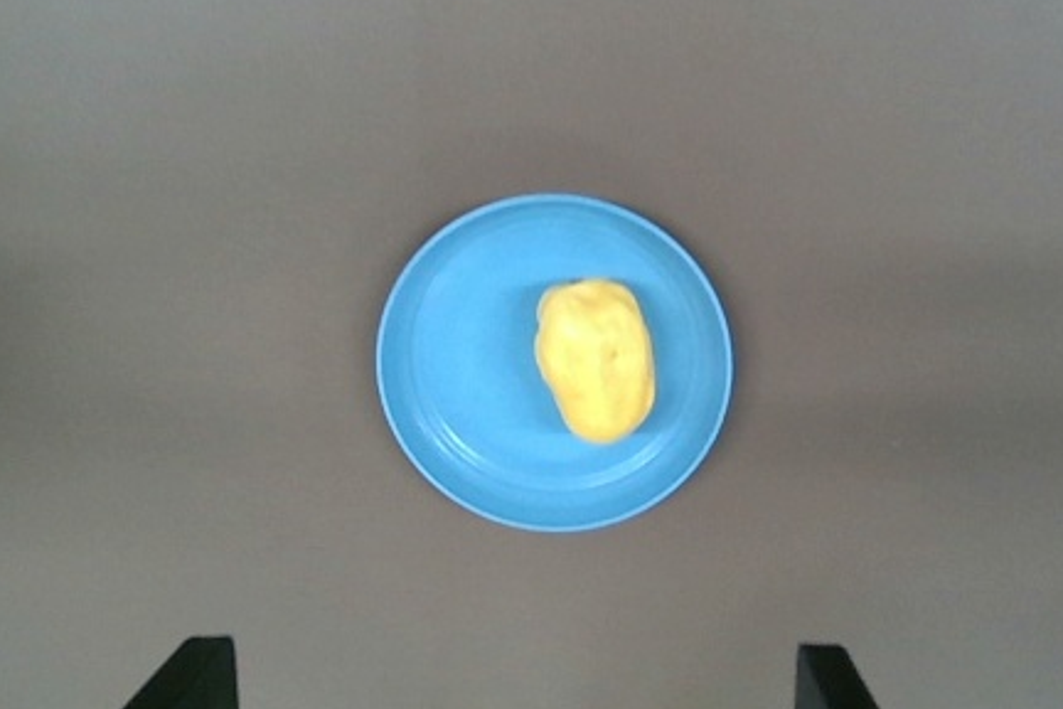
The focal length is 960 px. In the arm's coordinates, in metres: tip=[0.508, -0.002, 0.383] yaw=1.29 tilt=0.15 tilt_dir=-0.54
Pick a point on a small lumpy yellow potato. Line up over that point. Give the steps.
Small lumpy yellow potato: at (594, 340)
Going straight down, the gripper lands at: (585, 254)
Offset right in the picture ≈ 0.005 m
Offset up in the picture ≈ -0.037 m
Picture right, in the arm's axes = (cos(yaw), sin(yaw)) = (cos(1.29), sin(1.29)) = (0.277, 0.961)
Picture up, in the arm's axes = (-sin(yaw), cos(yaw)) = (-0.961, 0.277)
Move = offset right × picture right + offset up × picture up = 0.005 × (0.277, 0.961) + (-0.037) × (-0.961, 0.277) = (0.037, -0.005) m
Goal = tip + move = (0.508, -0.002) + (0.037, -0.005) = (0.545, -0.007) m
Distance to move = √(0.037² + (-0.005)²) = 0.037 m
Lined up already (within 0.02 m)? 0.037 ≥ 0.02, so no
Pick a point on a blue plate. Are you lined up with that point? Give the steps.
Blue plate: at (468, 402)
Going straight down, the gripper lands at: (585, 254)
Offset right in the picture ≈ -0.068 m
Offset up in the picture ≈ -0.087 m
Picture right, in the arm's axes = (cos(yaw), sin(yaw)) = (cos(1.29), sin(1.29)) = (0.277, 0.961)
Picture up, in the arm's axes = (-sin(yaw), cos(yaw)) = (-0.961, 0.277)
Move = offset right × picture right + offset up × picture up = -0.068 × (0.277, 0.961) + (-0.087) × (-0.961, 0.277) = (0.065, -0.089) m
Goal = tip + move = (0.508, -0.002) + (0.065, -0.089) = (0.573, -0.091) m
Distance to move = √(0.065² + (-0.089)²) = 0.110 m
Lined up (within 0.02 m)? 0.110 ≥ 0.02, so no
